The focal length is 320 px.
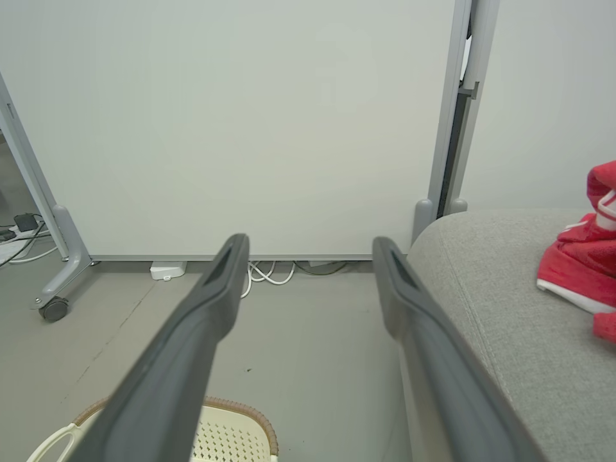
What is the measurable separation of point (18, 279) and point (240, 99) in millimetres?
919

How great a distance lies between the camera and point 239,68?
621 mm

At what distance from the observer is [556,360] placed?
23.8cm

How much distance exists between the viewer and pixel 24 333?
29.76 inches

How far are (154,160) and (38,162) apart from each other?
310mm

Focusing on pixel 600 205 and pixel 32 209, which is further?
pixel 32 209

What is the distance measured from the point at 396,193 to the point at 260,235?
0.360 metres

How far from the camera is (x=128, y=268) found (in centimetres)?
97.1

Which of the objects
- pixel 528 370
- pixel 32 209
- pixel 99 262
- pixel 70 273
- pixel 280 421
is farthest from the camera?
pixel 32 209

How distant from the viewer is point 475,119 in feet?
2.087

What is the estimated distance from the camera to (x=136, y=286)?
89.3 centimetres

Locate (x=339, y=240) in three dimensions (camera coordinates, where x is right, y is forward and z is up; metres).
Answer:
(0.081, 0.819, -0.024)

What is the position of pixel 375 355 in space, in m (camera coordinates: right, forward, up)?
(0.143, 0.661, -0.263)

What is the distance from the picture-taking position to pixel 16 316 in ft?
2.661

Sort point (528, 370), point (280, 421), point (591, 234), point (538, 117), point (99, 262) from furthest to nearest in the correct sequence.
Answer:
1. point (99, 262)
2. point (538, 117)
3. point (280, 421)
4. point (591, 234)
5. point (528, 370)

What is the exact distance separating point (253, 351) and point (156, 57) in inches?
25.33

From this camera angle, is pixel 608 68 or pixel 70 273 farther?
pixel 70 273

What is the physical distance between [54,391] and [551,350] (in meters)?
0.841

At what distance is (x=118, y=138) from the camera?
0.714m

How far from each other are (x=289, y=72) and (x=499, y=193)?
0.546 m

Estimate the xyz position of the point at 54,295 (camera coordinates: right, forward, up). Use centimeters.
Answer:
(-64.7, 79.0, -16.5)

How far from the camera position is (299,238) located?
0.823m

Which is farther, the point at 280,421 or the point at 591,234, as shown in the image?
the point at 280,421
